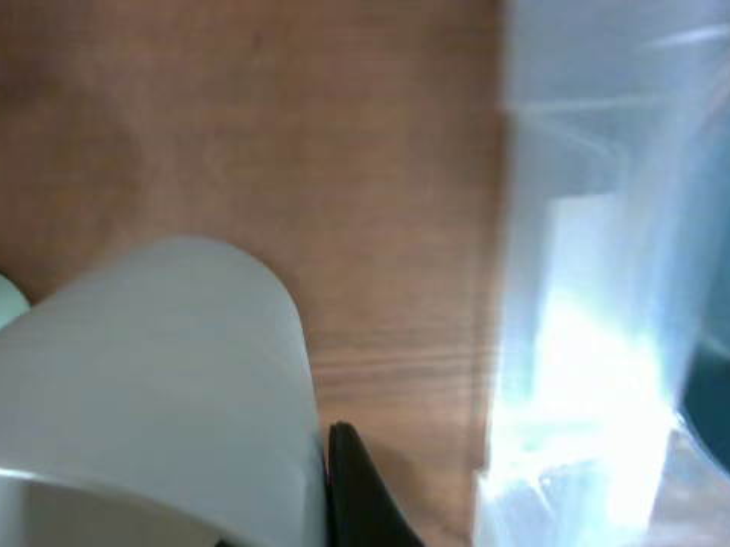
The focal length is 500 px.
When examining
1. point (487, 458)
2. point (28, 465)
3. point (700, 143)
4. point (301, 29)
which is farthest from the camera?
point (487, 458)

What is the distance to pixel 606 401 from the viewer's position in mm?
280

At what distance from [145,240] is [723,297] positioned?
0.926 feet

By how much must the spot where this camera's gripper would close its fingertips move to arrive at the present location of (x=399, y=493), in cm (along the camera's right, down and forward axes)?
(2.8, 9.5, 19.7)

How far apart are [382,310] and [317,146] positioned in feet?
0.282

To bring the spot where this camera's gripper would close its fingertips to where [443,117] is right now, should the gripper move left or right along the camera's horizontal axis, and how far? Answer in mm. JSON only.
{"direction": "right", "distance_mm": 42}

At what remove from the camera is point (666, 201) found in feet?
0.782

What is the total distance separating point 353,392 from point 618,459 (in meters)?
0.162

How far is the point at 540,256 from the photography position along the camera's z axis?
0.245 metres

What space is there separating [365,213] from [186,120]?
8.9cm

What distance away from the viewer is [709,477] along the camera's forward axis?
309 millimetres

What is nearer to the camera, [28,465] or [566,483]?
[28,465]

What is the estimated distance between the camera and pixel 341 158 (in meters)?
0.219

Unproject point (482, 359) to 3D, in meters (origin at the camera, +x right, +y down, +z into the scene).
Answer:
(0.061, 0.045, 0.264)

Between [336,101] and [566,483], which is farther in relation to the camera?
[566,483]

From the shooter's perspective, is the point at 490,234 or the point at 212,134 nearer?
the point at 212,134

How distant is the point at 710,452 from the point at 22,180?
0.311m

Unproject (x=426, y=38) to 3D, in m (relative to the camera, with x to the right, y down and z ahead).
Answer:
(0.025, -0.097, 0.206)

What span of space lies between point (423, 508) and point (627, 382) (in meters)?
0.136

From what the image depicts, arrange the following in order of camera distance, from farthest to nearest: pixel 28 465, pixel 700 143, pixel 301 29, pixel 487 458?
1. pixel 487 458
2. pixel 700 143
3. pixel 301 29
4. pixel 28 465

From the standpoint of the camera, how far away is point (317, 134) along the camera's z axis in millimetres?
214

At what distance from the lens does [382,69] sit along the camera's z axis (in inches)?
8.18

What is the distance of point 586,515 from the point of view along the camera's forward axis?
0.311 m

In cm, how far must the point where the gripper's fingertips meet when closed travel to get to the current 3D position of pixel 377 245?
14.9

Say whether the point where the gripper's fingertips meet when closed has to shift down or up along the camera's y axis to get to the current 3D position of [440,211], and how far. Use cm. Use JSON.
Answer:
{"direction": "up", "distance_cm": 6.2}

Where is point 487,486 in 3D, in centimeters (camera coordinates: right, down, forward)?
(7.1, 12.6, 29.6)

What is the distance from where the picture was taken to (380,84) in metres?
0.210
